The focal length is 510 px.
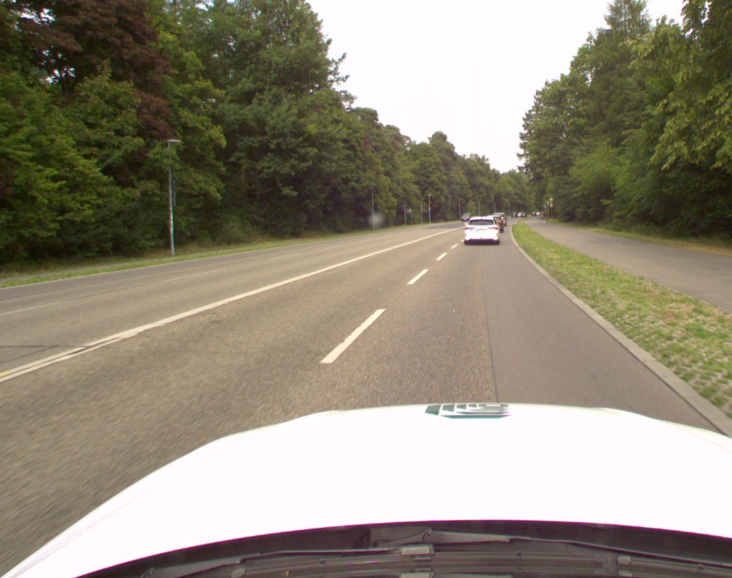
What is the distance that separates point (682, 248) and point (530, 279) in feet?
32.0

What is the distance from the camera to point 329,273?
14.0m

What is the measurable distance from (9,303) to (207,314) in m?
4.64

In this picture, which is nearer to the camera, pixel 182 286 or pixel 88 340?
pixel 88 340

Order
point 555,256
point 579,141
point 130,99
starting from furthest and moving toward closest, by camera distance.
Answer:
point 579,141, point 130,99, point 555,256

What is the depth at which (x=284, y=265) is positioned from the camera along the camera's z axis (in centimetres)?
1689

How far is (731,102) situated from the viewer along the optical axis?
42.1ft

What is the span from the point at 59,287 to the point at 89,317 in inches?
193

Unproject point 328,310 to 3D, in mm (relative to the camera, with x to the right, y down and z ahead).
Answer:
(-513, 306, 8402)

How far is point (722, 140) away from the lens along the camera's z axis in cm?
1367

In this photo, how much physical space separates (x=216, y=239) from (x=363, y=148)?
24.0 m

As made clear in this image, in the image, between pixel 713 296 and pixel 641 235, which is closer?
pixel 713 296

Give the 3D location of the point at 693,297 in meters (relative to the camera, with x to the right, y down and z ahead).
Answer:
(5.44, 0.20, 7.71)

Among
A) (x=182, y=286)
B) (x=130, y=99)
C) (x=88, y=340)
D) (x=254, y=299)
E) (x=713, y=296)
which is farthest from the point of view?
(x=130, y=99)

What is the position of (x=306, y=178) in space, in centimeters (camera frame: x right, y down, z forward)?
(-427, -834, 3931)

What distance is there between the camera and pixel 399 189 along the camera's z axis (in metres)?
75.2

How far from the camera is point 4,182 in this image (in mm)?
17755

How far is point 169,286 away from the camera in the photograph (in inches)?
493

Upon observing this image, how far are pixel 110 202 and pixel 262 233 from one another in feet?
53.1

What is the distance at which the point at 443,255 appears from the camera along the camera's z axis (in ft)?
61.1

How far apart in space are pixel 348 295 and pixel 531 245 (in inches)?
599

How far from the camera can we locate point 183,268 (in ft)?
55.4
